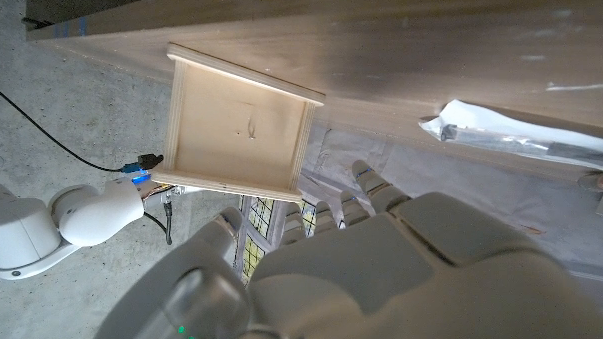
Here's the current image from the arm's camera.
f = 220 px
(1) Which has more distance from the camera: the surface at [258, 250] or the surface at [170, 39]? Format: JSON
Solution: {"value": "surface at [258, 250]"}
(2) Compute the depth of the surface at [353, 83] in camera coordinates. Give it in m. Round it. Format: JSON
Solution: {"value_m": 0.17}
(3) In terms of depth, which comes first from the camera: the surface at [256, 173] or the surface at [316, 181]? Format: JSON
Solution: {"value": "surface at [256, 173]"}
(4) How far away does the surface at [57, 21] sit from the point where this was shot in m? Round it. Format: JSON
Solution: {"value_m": 0.63}
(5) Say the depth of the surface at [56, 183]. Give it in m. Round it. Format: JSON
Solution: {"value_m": 0.72}
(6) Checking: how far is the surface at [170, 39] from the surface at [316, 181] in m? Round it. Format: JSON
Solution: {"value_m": 0.78}
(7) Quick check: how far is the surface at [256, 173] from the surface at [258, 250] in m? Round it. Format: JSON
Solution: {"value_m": 1.00}
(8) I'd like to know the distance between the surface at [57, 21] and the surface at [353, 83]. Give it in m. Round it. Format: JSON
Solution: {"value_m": 0.93}
